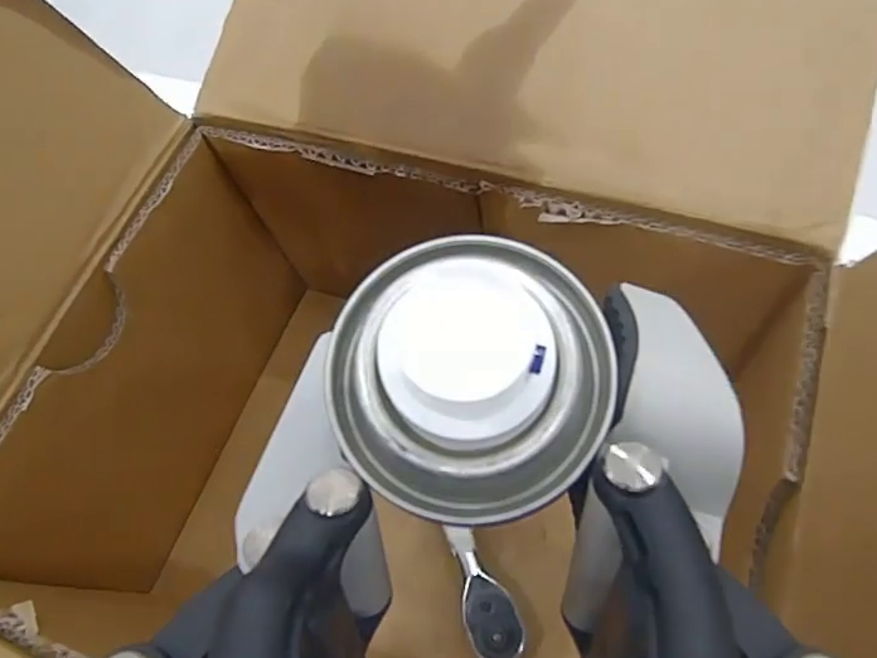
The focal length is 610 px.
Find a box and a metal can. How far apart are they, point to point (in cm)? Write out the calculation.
Box: at (23, 311), depth ≈ 24.0 cm
Metal can: at (471, 358), depth ≈ 8.7 cm
Offset in the image plane ≈ 19.3 cm
Depth offset = 24.0 - 8.7 = 15.3 cm
Distance = sqrt(offset in the image plane^2 + depth offset^2) = sqrt(19.3^2 + 15.3^2) = 24.6 cm
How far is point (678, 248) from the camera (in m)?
0.266
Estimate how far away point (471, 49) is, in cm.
27.3
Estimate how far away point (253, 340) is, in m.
0.388
